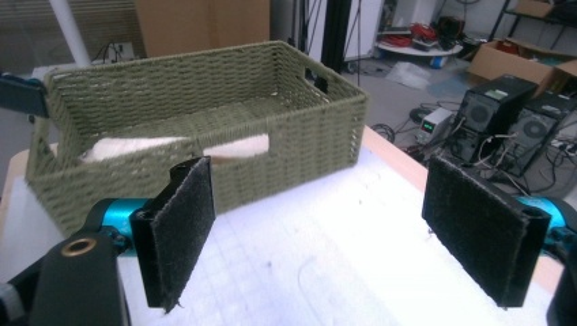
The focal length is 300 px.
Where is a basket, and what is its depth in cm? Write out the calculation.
Location: (286, 128)
Opposite edges: (29, 157), (366, 110)
Apparent size = √((366 - 29)² + (157 - 110)²) = 340 px
Real size ≈ 37.8 cm
Depth = focal length × real size / apparent size = 300 × 37.8 / 340 = 33.4 cm
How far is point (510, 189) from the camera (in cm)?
139.8
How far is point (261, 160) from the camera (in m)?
0.368
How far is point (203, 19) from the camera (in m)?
1.600
